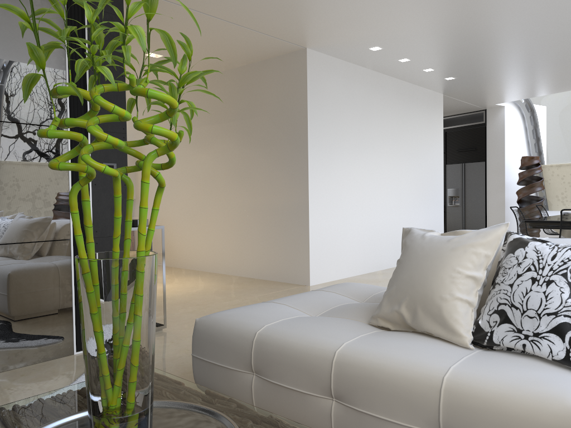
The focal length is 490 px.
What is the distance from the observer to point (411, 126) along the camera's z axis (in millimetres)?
7969

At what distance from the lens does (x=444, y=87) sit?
8.26 m

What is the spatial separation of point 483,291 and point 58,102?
2.93 m

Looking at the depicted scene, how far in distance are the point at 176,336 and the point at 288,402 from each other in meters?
1.97

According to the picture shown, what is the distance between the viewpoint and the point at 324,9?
4.78m

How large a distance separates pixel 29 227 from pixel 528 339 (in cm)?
297

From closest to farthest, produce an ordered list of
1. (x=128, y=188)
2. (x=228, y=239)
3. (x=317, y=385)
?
(x=128, y=188) < (x=317, y=385) < (x=228, y=239)

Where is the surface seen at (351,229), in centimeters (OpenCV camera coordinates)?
(90, 21, 673)

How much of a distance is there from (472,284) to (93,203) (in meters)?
2.68

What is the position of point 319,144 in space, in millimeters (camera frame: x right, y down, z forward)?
(422, -875, 6186)

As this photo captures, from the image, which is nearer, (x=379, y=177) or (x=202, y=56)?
(x=202, y=56)

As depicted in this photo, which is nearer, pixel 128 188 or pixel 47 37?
pixel 128 188

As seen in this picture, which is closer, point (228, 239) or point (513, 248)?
point (513, 248)

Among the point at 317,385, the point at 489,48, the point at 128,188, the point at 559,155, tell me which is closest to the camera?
the point at 128,188

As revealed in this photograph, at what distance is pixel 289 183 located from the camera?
625 cm

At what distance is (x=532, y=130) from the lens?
10.6m

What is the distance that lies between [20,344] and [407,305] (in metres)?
2.53

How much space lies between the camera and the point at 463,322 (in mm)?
1971

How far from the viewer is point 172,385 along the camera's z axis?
5.72ft

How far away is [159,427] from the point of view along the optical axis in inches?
56.2

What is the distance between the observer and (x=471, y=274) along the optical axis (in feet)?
6.70

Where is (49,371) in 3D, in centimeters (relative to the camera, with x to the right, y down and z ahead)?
(-150, 100, 315)

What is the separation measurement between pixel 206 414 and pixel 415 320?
3.36ft
